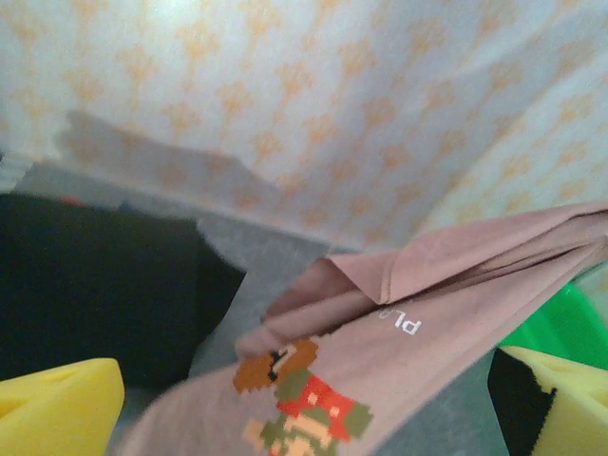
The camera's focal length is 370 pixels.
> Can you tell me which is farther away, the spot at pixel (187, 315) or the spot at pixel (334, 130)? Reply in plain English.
In this photo, of the spot at pixel (187, 315) and the spot at pixel (334, 130), the more distant one is the spot at pixel (334, 130).
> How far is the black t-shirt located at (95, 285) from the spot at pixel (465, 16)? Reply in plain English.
Taking depth into account, the black t-shirt located at (95, 285) and the spot at pixel (465, 16) are 569 mm apart.
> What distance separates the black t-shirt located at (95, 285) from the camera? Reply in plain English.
Along the camera's viewing axis, the black t-shirt located at (95, 285) is 422 mm out.
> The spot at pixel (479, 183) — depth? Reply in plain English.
From the viewpoint of this photo, the spot at pixel (479, 183) is 694 mm away.
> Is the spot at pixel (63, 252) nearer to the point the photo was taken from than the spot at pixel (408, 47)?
yes
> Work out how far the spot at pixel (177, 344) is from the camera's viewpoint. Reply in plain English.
The spot at pixel (177, 344) lies at roughly 426 mm from the camera.
